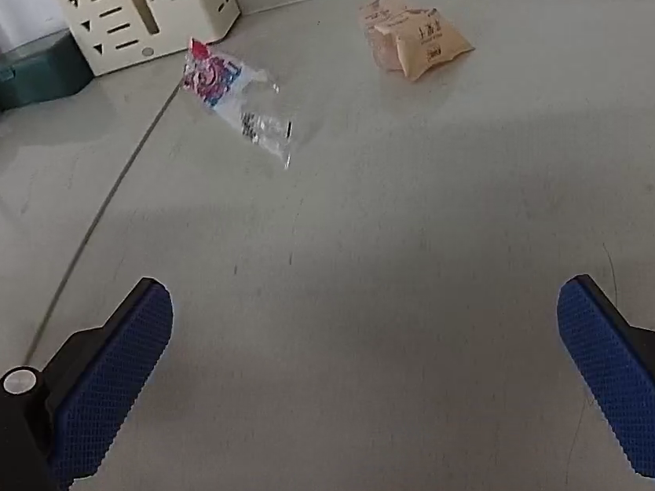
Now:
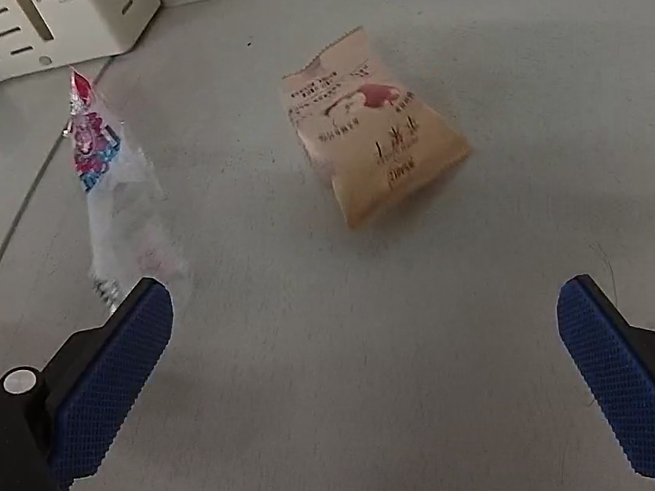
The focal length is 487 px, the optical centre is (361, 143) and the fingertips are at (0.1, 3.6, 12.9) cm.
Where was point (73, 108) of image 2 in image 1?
[187, 70]
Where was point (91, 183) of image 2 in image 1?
[216, 101]
